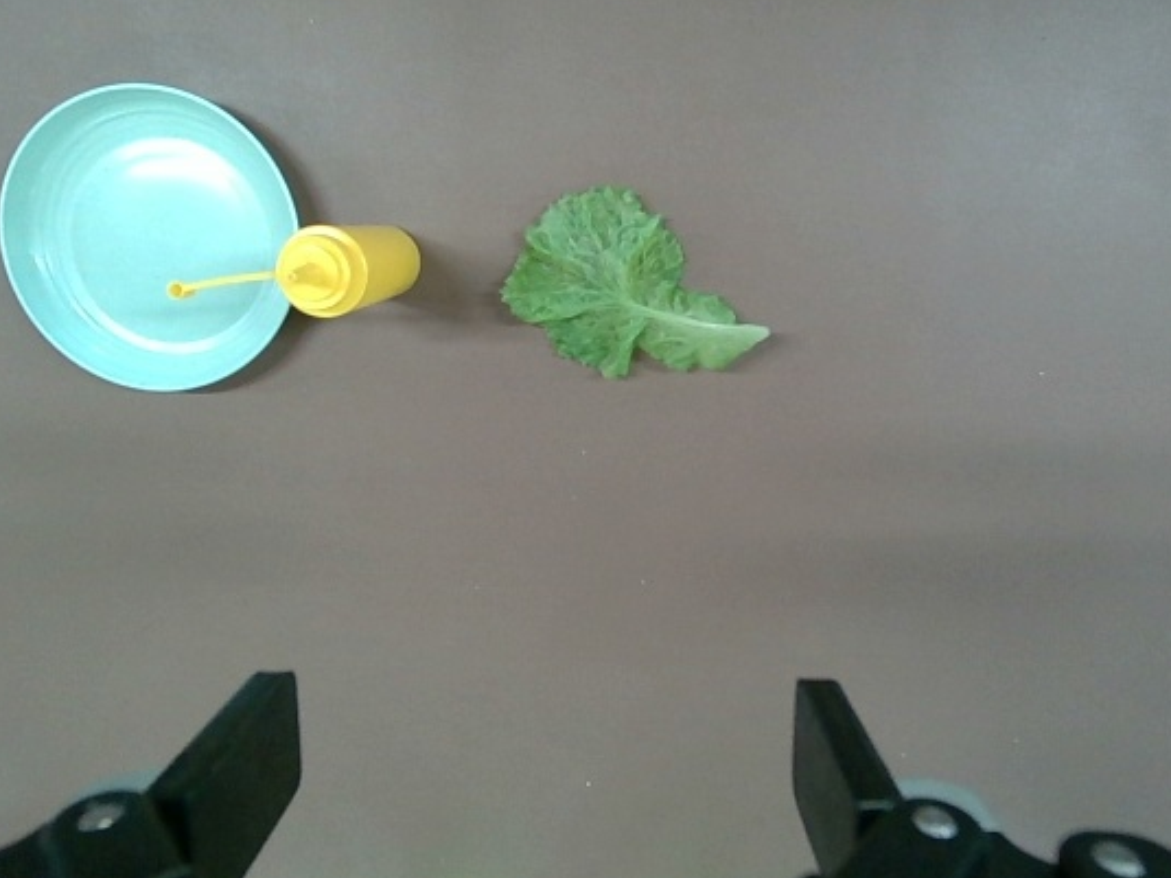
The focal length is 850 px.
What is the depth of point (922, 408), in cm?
59.2
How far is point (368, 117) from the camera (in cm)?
56.1
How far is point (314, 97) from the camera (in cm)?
55.9
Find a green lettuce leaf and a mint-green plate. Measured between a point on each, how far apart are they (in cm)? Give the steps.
Green lettuce leaf: at (596, 274), depth ≈ 56.1 cm
Mint-green plate: at (138, 187), depth ≈ 56.4 cm
Offset across the image ≈ 31.3 cm
Depth offset = 56.4 - 56.1 = 0.3 cm
Distance = √(offset across the image² + depth offset²) = √(31.3² + 0.3²) = 31.3 cm
